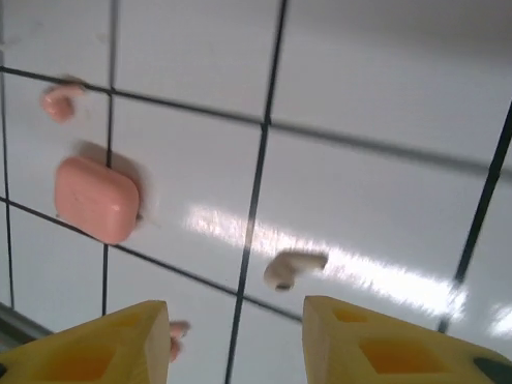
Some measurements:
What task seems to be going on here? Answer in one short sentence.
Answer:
The gripper seems to be about to pick up one of the loose earbuds, perhaps to sort them or put them with the case.
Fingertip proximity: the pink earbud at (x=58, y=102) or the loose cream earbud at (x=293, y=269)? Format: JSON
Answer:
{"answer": "loose cream earbud"}
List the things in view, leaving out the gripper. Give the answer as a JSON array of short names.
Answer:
["pink earbud case", "pink earbud", "pink earbud", "white earbud", "white tiled surface"]
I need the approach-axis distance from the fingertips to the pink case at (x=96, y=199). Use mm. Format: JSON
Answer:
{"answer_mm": 138}
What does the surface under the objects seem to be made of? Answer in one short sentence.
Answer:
It seems to be made of glossy white tiles with dark grout lines.
